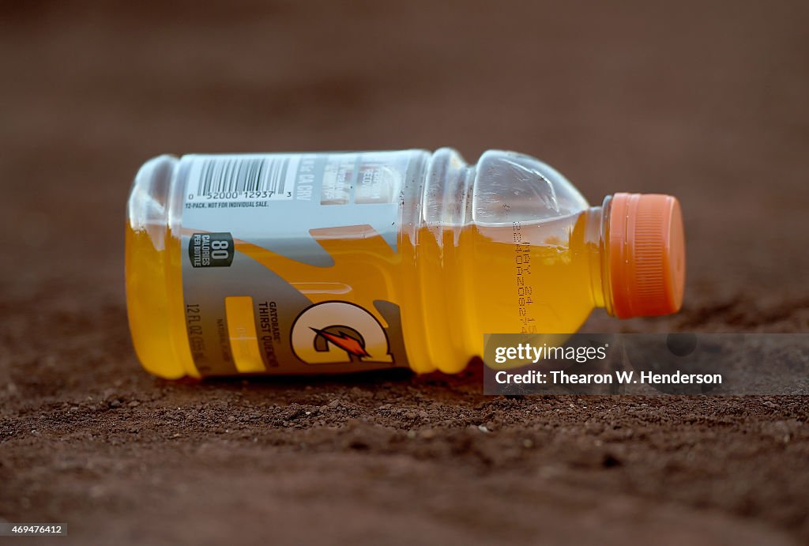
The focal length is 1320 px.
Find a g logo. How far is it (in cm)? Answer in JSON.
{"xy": [339, 335], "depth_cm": 43.1}
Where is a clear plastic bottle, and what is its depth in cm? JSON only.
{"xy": [377, 261], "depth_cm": 42.4}
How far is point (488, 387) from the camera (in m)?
0.44
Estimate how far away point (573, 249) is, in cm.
43.3
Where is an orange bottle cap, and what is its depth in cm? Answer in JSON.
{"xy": [645, 254], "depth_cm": 42.0}
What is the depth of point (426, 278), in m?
0.43
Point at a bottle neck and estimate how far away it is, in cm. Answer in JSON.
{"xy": [599, 254], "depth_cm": 43.1}
